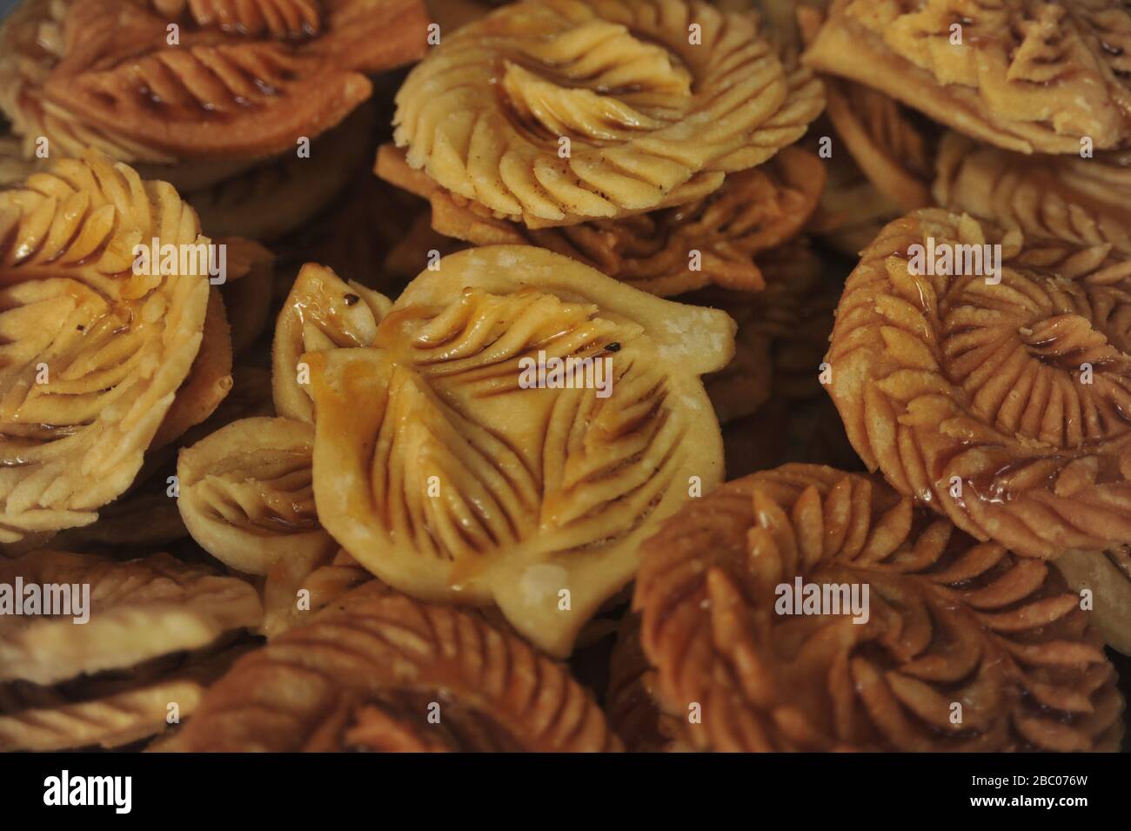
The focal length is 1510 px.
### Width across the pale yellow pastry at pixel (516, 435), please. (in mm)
The pale yellow pastry at pixel (516, 435): about 85mm.

